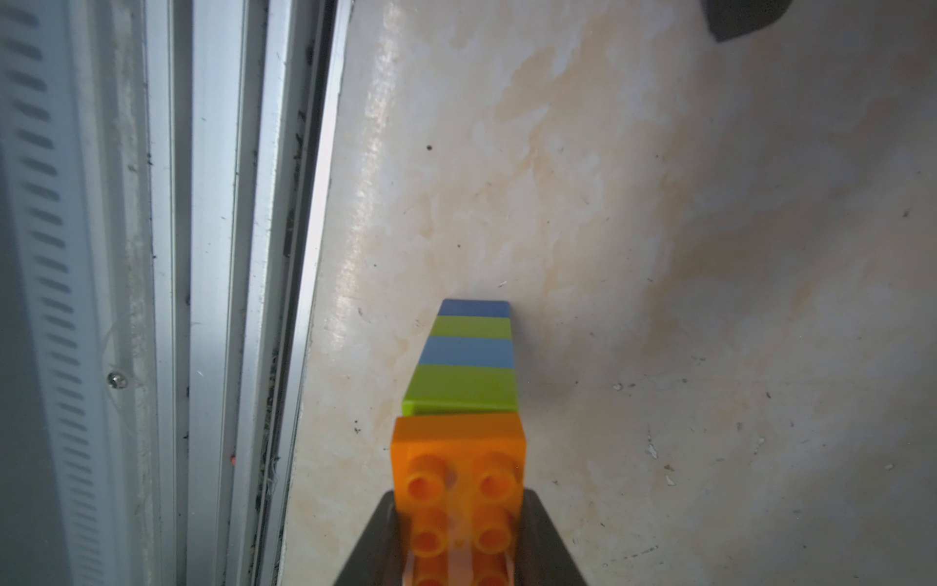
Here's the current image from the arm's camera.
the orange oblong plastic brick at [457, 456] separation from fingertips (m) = 0.031
